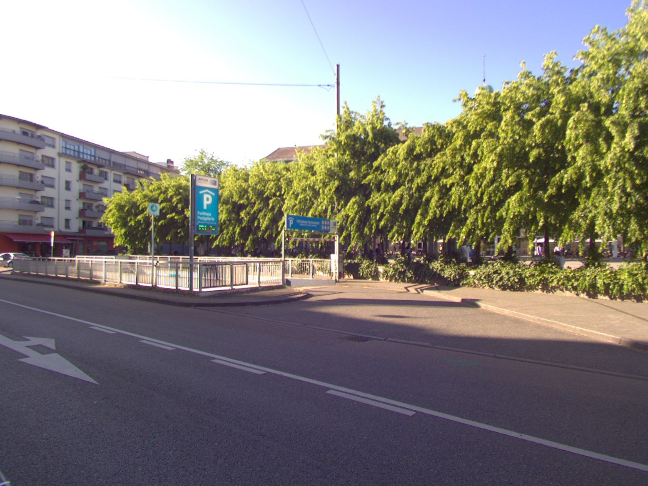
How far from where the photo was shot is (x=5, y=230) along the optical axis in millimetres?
49515

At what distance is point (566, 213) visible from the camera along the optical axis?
13735 millimetres

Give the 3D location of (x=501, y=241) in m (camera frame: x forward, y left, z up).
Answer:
(14.34, -5.92, 0.04)

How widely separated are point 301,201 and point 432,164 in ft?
32.9

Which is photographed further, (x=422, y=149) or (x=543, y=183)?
(x=422, y=149)

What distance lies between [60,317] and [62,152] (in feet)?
200

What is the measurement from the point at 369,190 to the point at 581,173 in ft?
28.1

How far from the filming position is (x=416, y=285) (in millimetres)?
17905

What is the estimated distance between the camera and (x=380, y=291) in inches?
653

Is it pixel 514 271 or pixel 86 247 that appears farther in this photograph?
pixel 86 247

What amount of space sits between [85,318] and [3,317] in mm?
1852

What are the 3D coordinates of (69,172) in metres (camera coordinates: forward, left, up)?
(60.62, 38.55, 10.39)

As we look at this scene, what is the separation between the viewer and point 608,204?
38.2 ft

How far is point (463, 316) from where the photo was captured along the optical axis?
10.2 m

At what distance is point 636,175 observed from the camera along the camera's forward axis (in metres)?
11.1

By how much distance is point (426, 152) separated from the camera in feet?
55.0

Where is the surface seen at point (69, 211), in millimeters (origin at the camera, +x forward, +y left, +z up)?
(60542, 38495, 4619)

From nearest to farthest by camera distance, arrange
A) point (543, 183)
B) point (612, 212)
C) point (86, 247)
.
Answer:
point (612, 212) → point (543, 183) → point (86, 247)

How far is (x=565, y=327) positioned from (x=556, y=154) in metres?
6.46

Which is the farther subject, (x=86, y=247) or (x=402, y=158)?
(x=86, y=247)

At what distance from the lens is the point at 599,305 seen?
445 inches

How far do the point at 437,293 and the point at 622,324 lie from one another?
584 cm

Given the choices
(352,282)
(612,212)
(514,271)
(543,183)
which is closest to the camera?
(612,212)
